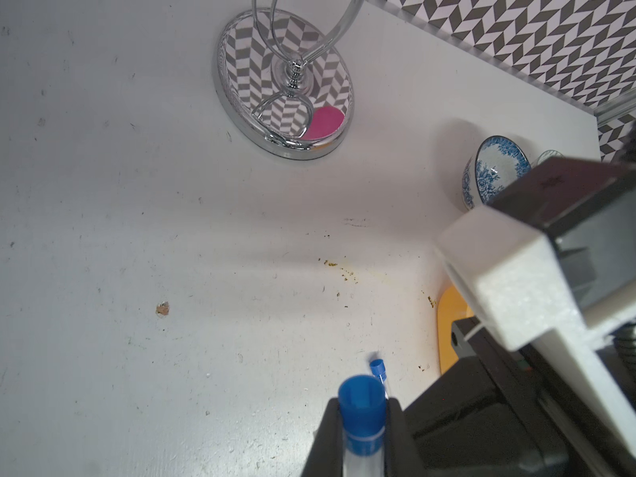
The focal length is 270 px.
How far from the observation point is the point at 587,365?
6.6cm

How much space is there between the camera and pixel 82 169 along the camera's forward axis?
0.249 meters

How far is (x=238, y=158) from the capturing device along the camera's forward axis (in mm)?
292

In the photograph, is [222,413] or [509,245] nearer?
[509,245]

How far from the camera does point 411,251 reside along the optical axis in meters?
0.346

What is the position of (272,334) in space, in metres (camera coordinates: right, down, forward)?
(-0.044, 0.093, 0.274)

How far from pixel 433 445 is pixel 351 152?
30.1 centimetres

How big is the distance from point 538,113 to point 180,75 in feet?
2.040

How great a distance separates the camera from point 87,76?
0.859 ft

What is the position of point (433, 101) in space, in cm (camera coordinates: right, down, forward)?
(17.9, -19.7, 40.5)

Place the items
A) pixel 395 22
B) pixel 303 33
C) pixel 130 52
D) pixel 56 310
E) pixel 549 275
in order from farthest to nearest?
pixel 395 22
pixel 303 33
pixel 130 52
pixel 56 310
pixel 549 275

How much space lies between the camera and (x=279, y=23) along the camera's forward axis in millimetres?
316

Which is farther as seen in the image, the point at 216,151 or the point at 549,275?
the point at 216,151

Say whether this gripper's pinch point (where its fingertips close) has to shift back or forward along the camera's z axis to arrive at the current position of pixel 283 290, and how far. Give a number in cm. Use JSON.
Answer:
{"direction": "forward", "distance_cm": 19.2}

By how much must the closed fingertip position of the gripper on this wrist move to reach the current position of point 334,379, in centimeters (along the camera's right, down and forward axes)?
(1.0, 9.1, 19.4)

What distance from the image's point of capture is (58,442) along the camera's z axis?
0.706 ft

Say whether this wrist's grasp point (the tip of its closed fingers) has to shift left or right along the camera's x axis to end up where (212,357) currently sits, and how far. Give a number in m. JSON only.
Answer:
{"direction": "left", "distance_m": 0.106}

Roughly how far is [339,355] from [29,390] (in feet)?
0.822

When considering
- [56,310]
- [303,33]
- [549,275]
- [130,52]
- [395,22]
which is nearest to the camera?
[549,275]

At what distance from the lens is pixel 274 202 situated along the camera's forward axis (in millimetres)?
297

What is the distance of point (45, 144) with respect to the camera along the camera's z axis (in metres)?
0.244

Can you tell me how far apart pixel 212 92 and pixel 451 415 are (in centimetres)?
32.6

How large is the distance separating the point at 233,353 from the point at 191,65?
0.274 meters

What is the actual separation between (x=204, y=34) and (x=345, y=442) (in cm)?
36.3

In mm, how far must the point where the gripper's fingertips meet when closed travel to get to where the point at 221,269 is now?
205

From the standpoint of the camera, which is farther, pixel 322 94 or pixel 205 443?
pixel 322 94

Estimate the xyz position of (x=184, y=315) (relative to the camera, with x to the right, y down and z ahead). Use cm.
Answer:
(-12.0, 6.6, 25.3)
